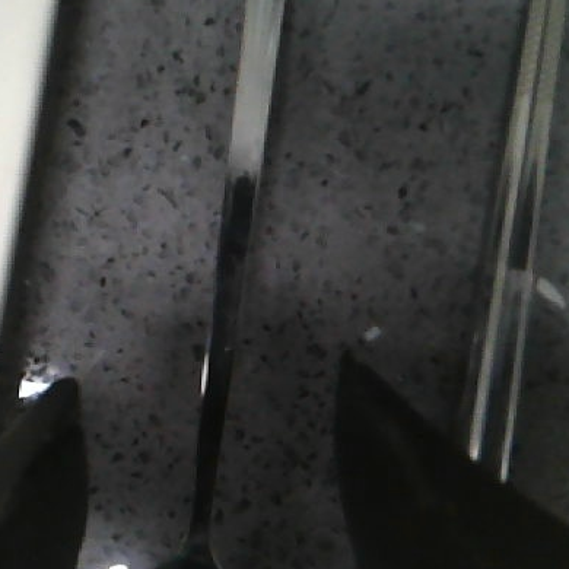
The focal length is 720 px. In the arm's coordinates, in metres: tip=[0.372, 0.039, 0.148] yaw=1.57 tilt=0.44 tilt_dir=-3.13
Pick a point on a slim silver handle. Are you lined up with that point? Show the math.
Slim silver handle: at (238, 231)
Going straight down, the gripper lands at: (214, 393)
Offset right in the image ~ 0.006 m
Offset up in the image ~ 0.033 m
Image right, in the arm's axes = (cos(yaw), sin(yaw)) = (cos(1.57), sin(1.57)) = (0.001, 1.000)
Image up, in the arm's axes = (-sin(yaw), cos(yaw)) = (-1.000, 0.001)
Move = offset right * image right + offset up * image up = 0.006 * (0.001, 1.000) + 0.033 * (-1.000, 0.001) = (-0.033, 0.006) m
Goal = tip + move = (0.372, 0.039) + (-0.033, 0.006) = (0.339, 0.045) m
Distance to move = sqrt((-0.033)**2 + 0.006**2) = 0.034 m
Lined up (within 0.02 m)? 0.034 >= 0.02, so no
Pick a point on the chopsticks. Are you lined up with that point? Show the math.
Chopsticks: at (515, 218)
Going straight down, the gripper lands at: (214, 393)
Offset right in the image ~ 0.064 m
Offset up in the image ~ 0.035 m
Image right, in the arm's axes = (cos(yaw), sin(yaw)) = (cos(1.57), sin(1.57)) = (0.001, 1.000)
Image up, in the arm's axes = (-sin(yaw), cos(yaw)) = (-1.000, 0.001)
Move = offset right * image right + offset up * image up = 0.064 * (0.001, 1.000) + 0.035 * (-1.000, 0.001) = (-0.035, 0.064) m
Goal = tip + move = (0.372, 0.039) + (-0.035, 0.064) = (0.337, 0.103) m
Distance to move = sqrt((-0.035)**2 + 0.064**2) = 0.073 m
Lined up (within 0.02 m)? 0.073 >= 0.02, so no
